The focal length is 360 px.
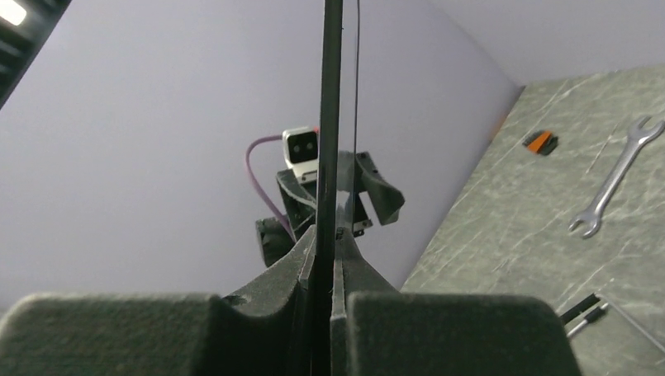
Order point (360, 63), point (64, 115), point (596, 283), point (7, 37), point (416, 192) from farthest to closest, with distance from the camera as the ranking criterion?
point (7, 37), point (416, 192), point (360, 63), point (64, 115), point (596, 283)

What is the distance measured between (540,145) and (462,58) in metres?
0.291

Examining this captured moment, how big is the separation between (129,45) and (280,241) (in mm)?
495

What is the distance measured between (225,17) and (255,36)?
65 millimetres

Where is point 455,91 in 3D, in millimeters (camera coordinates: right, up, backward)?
(301, 238, -865)

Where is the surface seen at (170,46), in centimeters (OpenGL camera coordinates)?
(-31.0, 27.2, -69.2)

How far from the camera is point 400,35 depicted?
0.805 m

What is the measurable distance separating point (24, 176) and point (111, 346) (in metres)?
0.835

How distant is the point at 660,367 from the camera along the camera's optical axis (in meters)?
0.396

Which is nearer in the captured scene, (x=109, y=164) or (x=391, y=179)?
(x=109, y=164)

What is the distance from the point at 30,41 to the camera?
3.184m

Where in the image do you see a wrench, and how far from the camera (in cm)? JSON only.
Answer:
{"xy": [619, 176], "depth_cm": 55.1}

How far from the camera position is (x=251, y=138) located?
75.6 cm

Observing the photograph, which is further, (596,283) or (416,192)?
(416,192)

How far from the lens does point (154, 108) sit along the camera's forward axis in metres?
0.702

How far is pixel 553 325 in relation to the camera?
0.033 meters

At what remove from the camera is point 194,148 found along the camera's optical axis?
73.1 cm

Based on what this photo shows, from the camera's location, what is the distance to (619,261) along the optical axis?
1.598 ft
